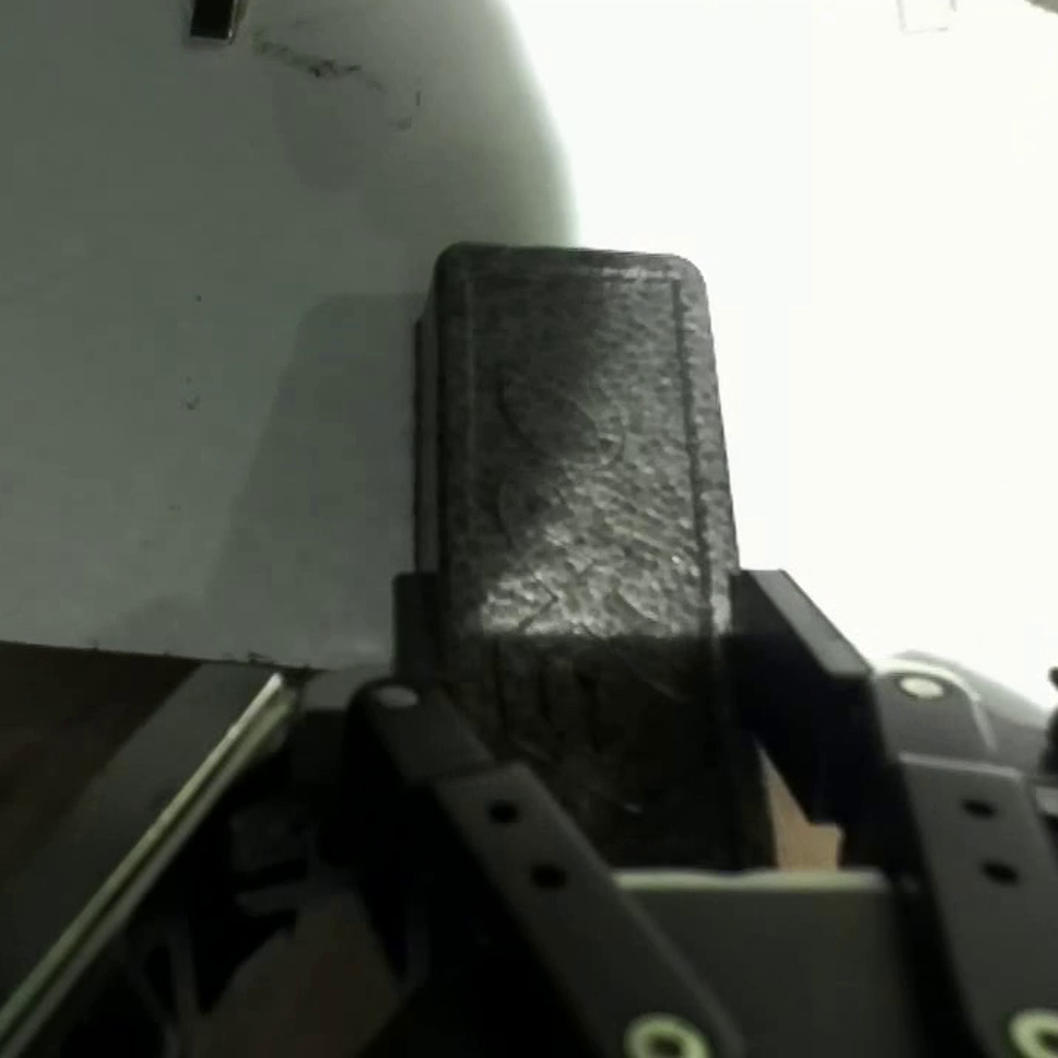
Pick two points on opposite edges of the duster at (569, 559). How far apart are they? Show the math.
Actual span ≈ 5.1 cm
Endpoints: (421, 576), (735, 541)
Apparent span = √((735 - 421)² + (576 - 541)²) = 316 px
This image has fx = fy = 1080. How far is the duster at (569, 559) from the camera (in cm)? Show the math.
Depth = focal length · actual span / apparent span = 1080 · 5.1 / 316 = 17.4 cm
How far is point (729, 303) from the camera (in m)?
0.221
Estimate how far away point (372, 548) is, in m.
0.232
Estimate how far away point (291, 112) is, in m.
0.232
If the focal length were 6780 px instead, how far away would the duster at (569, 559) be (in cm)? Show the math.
Depth = focal length · actual span / apparent span = 6780 · 5.1 / 316 = 109.4 cm
